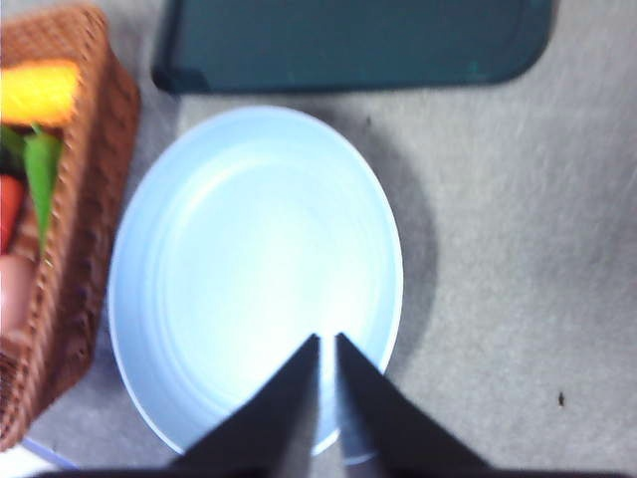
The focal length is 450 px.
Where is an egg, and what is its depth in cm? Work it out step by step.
Position in the image: (16, 269)
Endpoints: (17, 256), (17, 328)
Size in the image = 328 − 256 = 72 px
Actual size ≈ 5.3 cm
Depth = focal length × actual size ÷ size in the image = 450 × 5.3 ÷ 72 = 33.1 cm
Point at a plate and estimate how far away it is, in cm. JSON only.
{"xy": [257, 243], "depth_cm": 27.4}
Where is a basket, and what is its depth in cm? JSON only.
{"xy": [52, 358], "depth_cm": 27.3}
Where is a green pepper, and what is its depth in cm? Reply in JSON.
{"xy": [43, 148], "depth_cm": 32.4}
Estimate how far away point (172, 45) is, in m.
0.33
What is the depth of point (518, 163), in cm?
21.1
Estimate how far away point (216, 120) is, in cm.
26.8
